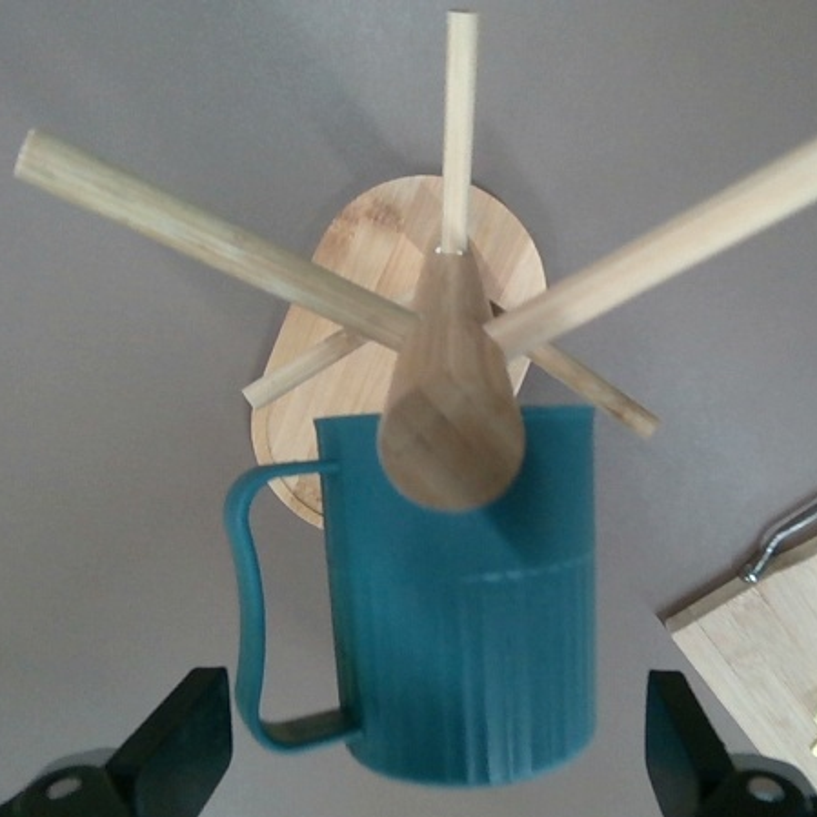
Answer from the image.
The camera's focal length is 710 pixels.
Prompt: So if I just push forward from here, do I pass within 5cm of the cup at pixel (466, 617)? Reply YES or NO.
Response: YES

